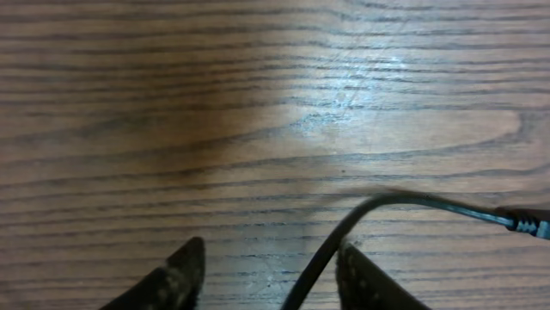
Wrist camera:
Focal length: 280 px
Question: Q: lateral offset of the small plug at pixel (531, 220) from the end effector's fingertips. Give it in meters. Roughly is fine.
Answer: right: 0.11

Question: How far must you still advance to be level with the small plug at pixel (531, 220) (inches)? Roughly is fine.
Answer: 1

